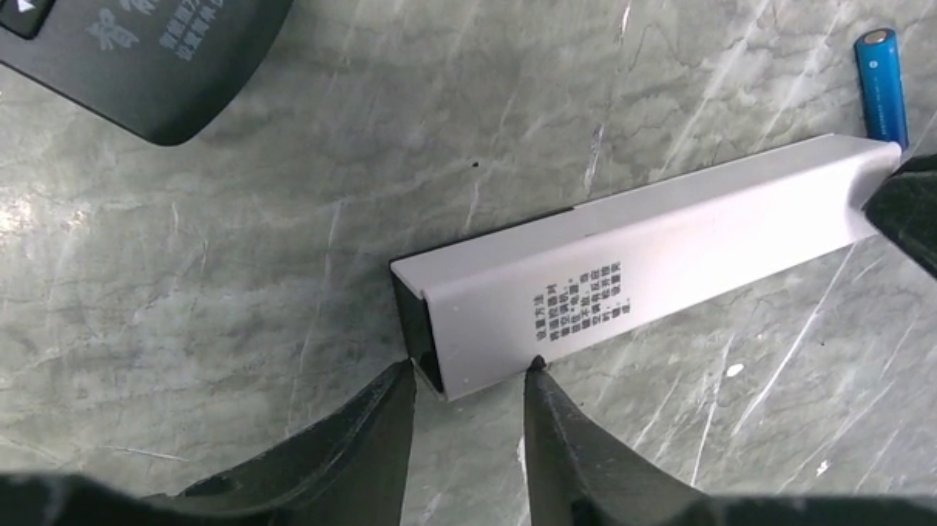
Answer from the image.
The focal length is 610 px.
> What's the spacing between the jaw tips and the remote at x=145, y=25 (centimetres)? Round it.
Around 10 centimetres
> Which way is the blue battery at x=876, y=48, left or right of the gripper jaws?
Right
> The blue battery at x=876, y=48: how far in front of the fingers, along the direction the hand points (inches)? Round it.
Around 4 inches
